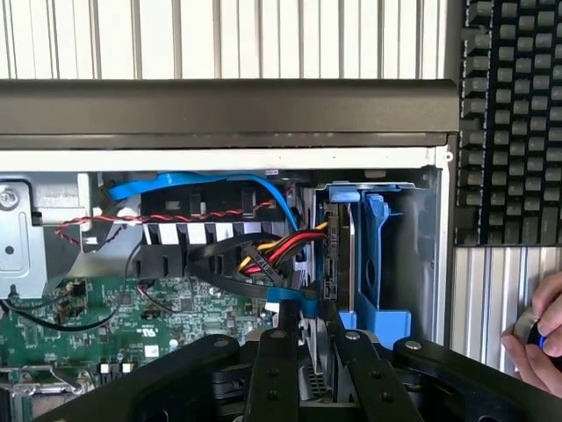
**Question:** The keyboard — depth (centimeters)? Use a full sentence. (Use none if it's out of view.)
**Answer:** From where the picture was taken, the keyboard is about 32.6 centimeters away.

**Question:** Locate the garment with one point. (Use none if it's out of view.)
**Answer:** none

